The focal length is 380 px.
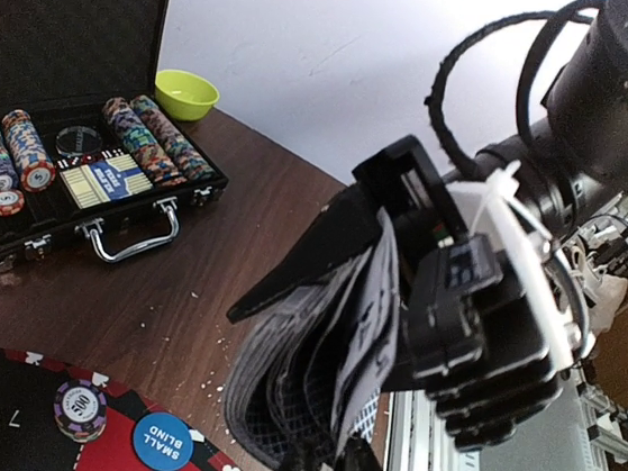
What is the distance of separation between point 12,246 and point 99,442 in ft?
0.589

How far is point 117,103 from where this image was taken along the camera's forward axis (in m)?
0.442

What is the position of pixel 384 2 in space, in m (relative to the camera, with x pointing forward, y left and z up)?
(0.553, -0.116, 0.396)

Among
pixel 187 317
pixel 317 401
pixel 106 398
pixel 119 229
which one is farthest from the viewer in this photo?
pixel 119 229

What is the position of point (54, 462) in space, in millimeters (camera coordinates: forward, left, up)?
(192, 188, -158)

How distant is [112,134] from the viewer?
17.11 inches

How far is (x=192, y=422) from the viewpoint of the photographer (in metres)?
0.277

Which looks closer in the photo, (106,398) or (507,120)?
(106,398)

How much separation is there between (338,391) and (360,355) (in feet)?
0.041

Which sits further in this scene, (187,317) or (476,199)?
(187,317)

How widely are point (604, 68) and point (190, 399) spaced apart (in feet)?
1.120

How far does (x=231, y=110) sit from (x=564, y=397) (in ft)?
2.897

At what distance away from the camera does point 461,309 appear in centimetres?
6.2

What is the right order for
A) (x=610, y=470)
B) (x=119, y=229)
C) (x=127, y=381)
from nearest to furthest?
(x=127, y=381) → (x=119, y=229) → (x=610, y=470)

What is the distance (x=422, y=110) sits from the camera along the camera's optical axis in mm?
638

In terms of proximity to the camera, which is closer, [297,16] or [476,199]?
[476,199]

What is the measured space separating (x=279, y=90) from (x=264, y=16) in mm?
145

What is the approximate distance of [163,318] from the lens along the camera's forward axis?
331mm

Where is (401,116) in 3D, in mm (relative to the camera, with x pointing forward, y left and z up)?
(652, -157, 217)

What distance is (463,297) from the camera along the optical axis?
6.5 cm

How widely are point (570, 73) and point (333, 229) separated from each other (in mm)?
108

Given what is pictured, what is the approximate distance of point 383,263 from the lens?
0.367 feet

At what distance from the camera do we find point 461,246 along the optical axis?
0.295 feet
